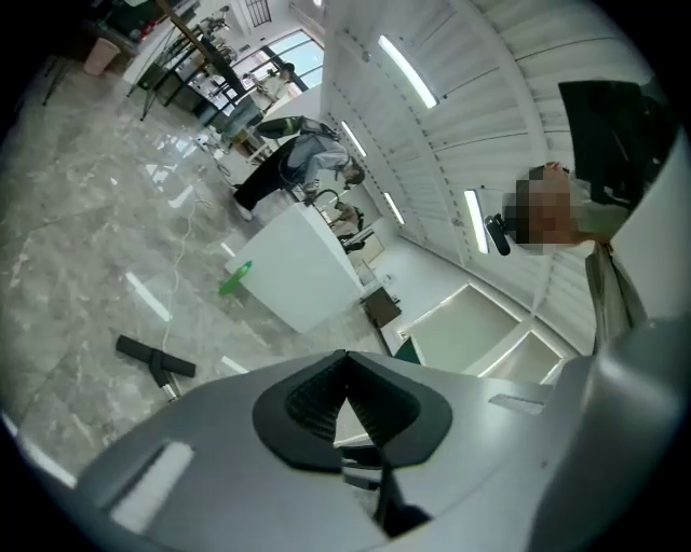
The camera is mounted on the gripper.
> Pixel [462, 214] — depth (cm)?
261 cm from the camera.
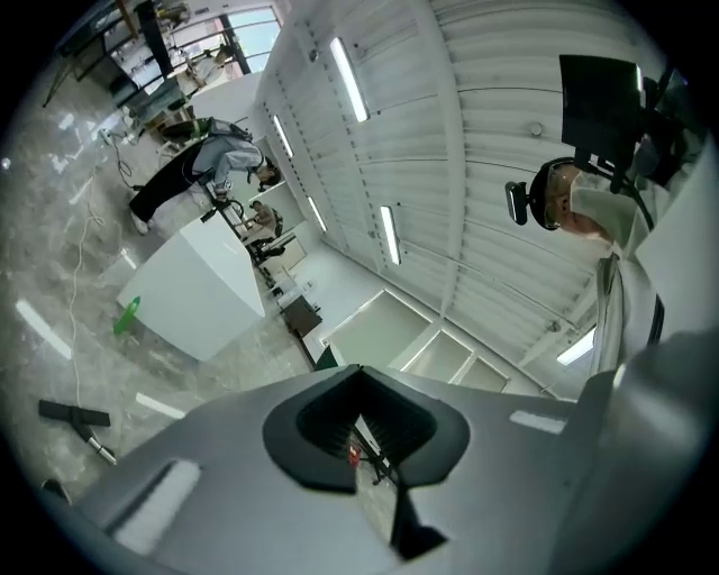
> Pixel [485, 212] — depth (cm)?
151 cm from the camera.
